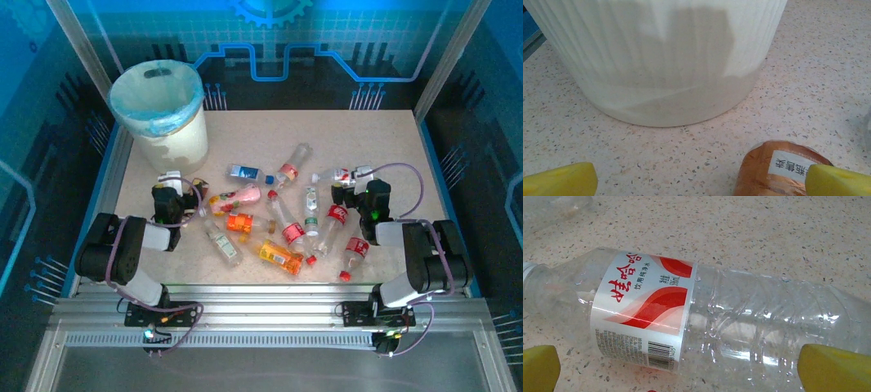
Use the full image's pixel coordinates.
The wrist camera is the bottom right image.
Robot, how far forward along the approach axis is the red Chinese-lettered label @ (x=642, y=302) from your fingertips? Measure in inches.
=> 1.3
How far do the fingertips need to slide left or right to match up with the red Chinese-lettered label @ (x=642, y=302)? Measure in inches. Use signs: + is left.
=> 0.7
